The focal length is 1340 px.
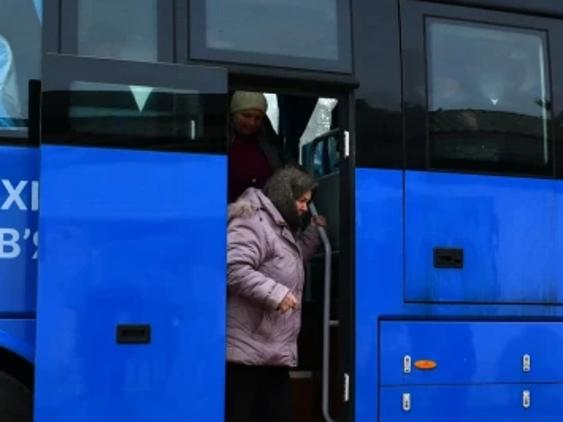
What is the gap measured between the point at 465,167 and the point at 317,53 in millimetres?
1024

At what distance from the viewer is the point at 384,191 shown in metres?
7.01

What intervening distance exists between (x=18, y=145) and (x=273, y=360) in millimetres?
1665

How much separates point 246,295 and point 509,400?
159 centimetres

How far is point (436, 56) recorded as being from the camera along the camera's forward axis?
729 cm

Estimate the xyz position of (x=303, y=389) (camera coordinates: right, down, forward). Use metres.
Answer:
(0.12, 0.98, 7.34)

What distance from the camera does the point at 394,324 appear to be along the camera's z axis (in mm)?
6972

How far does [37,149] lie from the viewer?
6310 mm

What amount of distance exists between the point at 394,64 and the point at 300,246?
1.13m

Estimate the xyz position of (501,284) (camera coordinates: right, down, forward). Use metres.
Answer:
(1.20, 0.40, 7.24)

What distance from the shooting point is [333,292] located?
7.52m

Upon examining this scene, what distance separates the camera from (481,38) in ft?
24.4

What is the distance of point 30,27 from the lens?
6.39 meters

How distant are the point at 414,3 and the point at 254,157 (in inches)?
48.3

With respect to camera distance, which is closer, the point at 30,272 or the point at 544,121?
the point at 30,272

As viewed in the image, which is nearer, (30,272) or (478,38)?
(30,272)

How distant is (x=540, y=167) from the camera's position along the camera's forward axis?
7418mm

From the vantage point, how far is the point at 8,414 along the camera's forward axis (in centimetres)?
619

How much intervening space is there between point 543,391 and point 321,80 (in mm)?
2101

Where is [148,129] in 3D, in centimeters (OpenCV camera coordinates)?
(-63, -39, 646)
